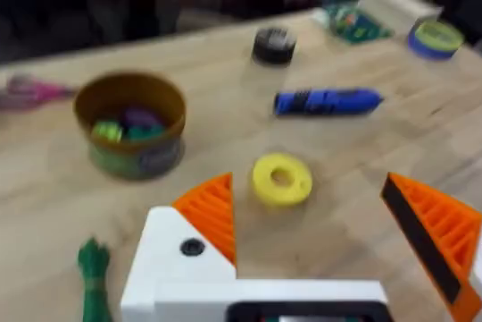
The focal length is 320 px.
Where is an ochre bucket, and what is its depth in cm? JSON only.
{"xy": [140, 159], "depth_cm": 40.0}
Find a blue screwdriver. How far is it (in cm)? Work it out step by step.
Location: (356, 101)
Edge pixels: (328, 89), (328, 114)
Apparent size = 114 − 89 = 25 px
Actual size ≈ 4.4 cm
Distance = focal length × actual size ÷ apparent size = 320 × 4.4 ÷ 25 = 56.3 cm
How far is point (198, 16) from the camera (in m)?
2.236
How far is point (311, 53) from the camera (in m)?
0.756
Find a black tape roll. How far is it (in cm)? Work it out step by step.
Location: (275, 41)
Edge pixels: (254, 40), (293, 50)
Apparent size = √((293 − 254)² + (50 − 40)²) = 40 px
Actual size ≈ 8.3 cm
Distance = focal length × actual size ÷ apparent size = 320 × 8.3 ÷ 40 = 66.4 cm
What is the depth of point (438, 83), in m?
0.750
